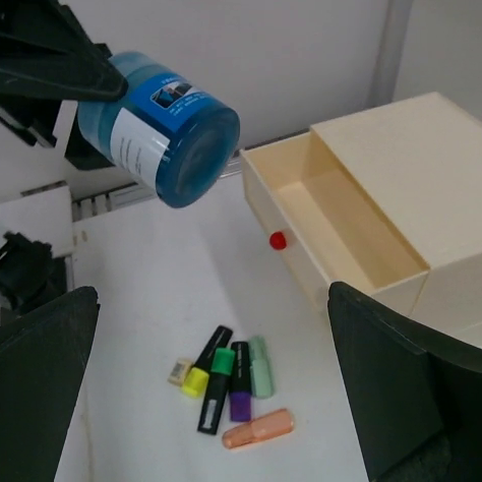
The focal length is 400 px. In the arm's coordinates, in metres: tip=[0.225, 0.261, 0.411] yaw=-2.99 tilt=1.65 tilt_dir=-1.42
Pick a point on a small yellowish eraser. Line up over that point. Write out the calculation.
Small yellowish eraser: at (179, 372)
Going straight down, the gripper lands: below the image
Offset right in the image ≈ -0.082 m
Offset up in the image ≈ 0.155 m
Image right, in the arm's axes = (cos(yaw), sin(yaw)) = (cos(-2.99), sin(-2.99)) = (-0.989, -0.151)
Image up, in the arm's axes = (-sin(yaw), cos(yaw)) = (0.151, -0.989)
Move = offset right × image right + offset up × image up = -0.082 × (-0.989, -0.151) + 0.155 × (0.151, -0.989) = (0.105, -0.141) m
New position = tip + move = (0.225, 0.261) + (0.105, -0.141) = (0.330, 0.120) m
Distance to move = √(0.105² + (-0.141)²) = 0.176 m
Already lined up (within 0.02 m)? 0.176 ≥ 0.02, so no
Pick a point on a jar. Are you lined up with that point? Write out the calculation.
Jar: at (165, 127)
Going straight down, the gripper lands: below the image
Offset right in the image ≈ -0.024 m
Offset up in the image ≈ 0.092 m
Image right, in the arm's axes = (cos(yaw), sin(yaw)) = (cos(-2.99), sin(-2.99)) = (-0.989, -0.151)
Image up, in the arm's axes = (-sin(yaw), cos(yaw)) = (0.151, -0.989)
Move = offset right × image right + offset up × image up = -0.024 × (-0.989, -0.151) + 0.092 × (0.151, -0.989) = (0.038, -0.087) m
New position = tip + move = (0.225, 0.261) + (0.038, -0.087) = (0.263, 0.174) m
Distance to move = √(0.038² + (-0.087)²) = 0.095 m
Lined up (within 0.02 m)? 0.095 ≥ 0.02, so no
